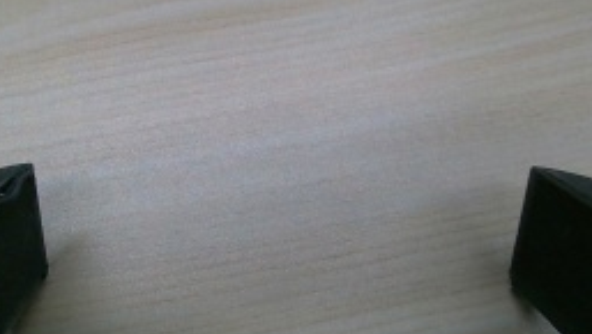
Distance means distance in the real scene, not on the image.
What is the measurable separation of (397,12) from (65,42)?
85 millimetres

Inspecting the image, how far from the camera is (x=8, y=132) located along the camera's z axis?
10.7 cm

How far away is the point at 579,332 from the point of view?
0.081 meters

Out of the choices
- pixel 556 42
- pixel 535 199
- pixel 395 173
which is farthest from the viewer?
pixel 556 42

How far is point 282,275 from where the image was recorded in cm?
10.1

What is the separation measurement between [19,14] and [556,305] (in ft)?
0.436

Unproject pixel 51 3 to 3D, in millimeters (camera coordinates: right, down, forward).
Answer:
(-64, -43, 123)

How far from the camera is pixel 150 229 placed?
0.102 meters

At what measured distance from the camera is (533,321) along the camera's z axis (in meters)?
0.104

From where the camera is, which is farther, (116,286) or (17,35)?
(17,35)

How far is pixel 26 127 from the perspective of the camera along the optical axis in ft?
0.354

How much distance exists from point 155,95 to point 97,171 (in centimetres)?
2.3

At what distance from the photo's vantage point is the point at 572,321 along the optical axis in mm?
83

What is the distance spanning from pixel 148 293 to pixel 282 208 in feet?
0.107

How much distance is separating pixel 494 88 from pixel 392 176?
1.39 inches

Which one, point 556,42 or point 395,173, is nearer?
point 395,173

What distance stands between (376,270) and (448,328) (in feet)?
0.055

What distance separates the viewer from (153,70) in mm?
118

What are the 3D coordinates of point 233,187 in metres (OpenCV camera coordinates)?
(-0.014, 0.004, 0.107)

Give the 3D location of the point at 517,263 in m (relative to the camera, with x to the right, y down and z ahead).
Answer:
(0.043, 0.019, 0.103)

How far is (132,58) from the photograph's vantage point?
118 millimetres

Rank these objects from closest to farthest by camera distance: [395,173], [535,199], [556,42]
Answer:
1. [535,199]
2. [395,173]
3. [556,42]

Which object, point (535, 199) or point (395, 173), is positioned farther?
point (395, 173)
